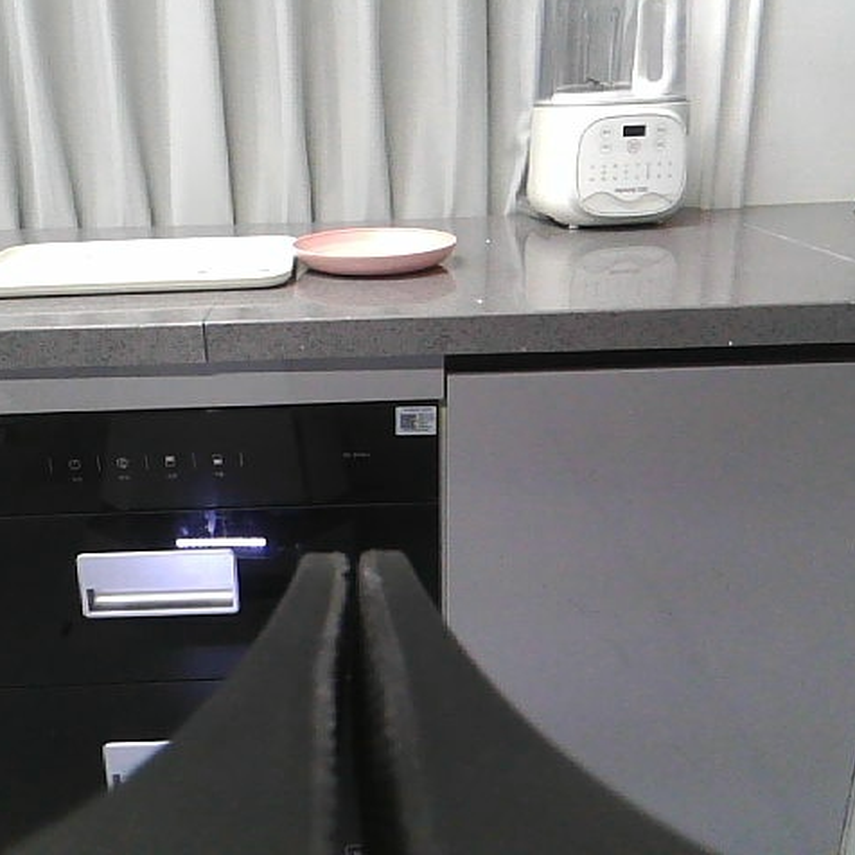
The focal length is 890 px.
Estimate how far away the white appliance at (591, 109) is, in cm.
118.1
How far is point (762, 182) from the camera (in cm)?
141.5
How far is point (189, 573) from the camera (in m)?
0.94
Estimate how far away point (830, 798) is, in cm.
103.3
